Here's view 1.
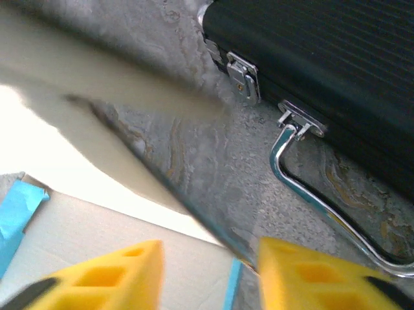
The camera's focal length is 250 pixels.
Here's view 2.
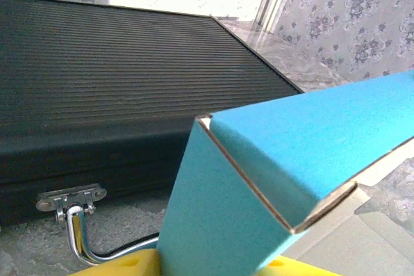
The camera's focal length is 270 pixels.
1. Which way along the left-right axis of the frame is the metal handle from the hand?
Left
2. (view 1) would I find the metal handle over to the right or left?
Right
